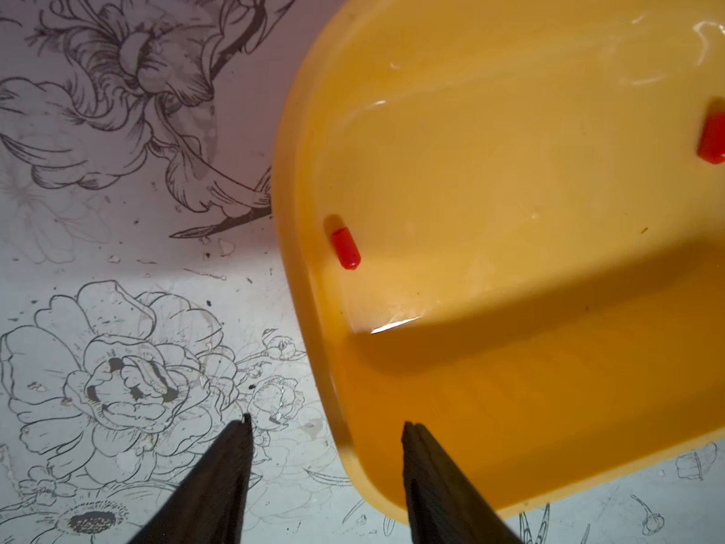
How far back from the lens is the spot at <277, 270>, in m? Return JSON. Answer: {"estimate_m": 0.140}
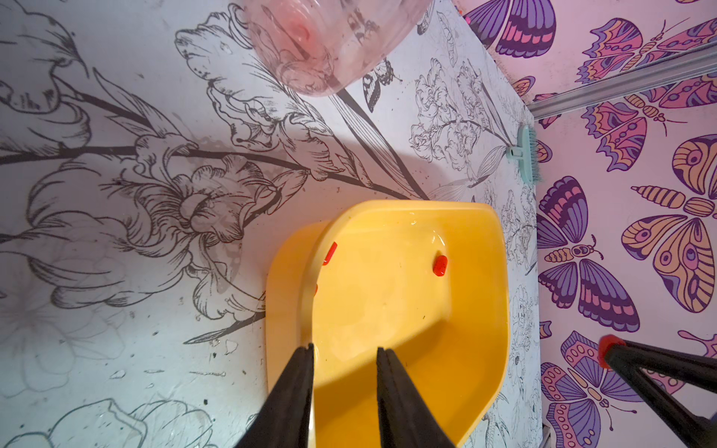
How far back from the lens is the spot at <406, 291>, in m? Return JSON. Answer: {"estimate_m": 0.239}
